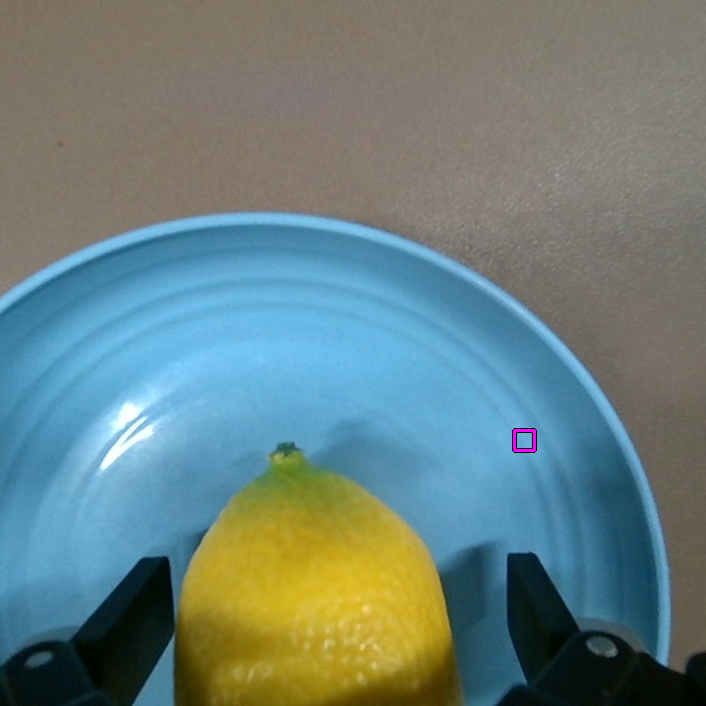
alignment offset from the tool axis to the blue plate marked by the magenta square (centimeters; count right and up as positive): (+4.8, +4.0)
